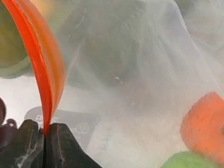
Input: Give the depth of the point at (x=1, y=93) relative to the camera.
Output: Around 61.9 cm
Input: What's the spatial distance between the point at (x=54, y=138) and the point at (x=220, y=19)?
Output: Around 33.9 cm
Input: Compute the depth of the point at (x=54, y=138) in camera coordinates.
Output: Around 12.1 cm
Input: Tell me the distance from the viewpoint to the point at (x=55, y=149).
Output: Around 11.3 cm
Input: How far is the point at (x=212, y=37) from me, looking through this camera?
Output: Around 41.2 cm
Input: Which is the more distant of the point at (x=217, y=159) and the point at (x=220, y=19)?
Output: The point at (x=220, y=19)
